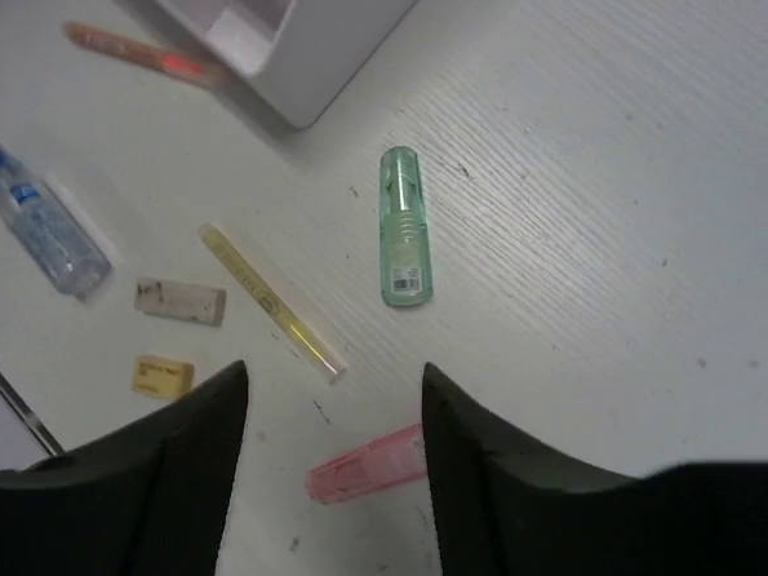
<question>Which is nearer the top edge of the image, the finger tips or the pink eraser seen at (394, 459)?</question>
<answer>the finger tips</answer>
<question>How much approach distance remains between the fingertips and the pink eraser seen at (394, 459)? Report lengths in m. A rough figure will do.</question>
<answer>0.03</answer>
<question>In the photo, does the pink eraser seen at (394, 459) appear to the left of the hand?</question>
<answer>no</answer>
